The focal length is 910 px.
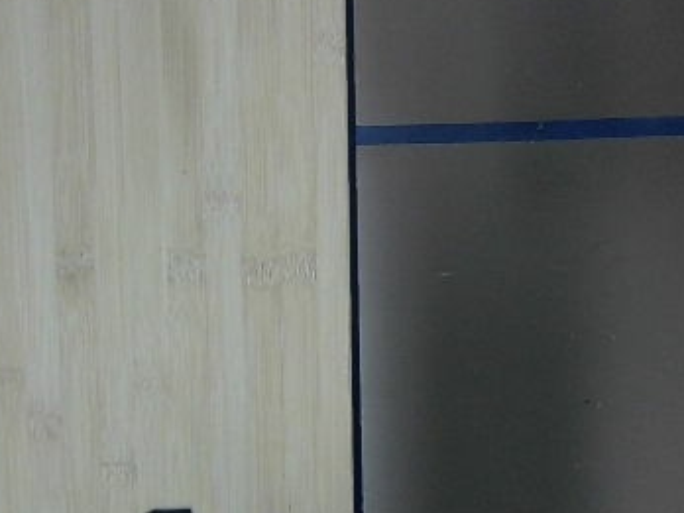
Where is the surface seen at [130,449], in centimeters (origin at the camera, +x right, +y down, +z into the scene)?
(-11.2, 10.3, 49.6)

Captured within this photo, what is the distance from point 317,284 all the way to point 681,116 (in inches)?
8.20

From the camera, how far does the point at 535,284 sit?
1.573 ft

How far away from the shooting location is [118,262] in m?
0.481

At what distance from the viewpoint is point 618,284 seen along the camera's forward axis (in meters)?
0.476

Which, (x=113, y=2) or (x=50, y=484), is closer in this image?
(x=113, y=2)

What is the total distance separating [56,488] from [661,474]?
0.327 m

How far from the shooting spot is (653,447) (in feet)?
1.605

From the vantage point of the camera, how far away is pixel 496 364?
487 millimetres

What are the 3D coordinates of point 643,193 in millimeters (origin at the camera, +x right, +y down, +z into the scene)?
(158, -33, 468)

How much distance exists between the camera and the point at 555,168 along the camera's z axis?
1.541ft

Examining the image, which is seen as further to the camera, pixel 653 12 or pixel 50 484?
pixel 50 484

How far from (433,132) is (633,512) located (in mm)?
235

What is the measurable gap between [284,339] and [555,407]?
5.93 inches

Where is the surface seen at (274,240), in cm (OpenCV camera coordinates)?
(-3.5, -0.8, 47.6)

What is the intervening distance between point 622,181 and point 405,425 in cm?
17.4

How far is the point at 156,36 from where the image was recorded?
46.3 cm

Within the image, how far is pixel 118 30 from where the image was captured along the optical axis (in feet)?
1.522

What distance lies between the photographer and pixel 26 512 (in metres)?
0.504

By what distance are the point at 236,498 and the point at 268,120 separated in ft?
0.665
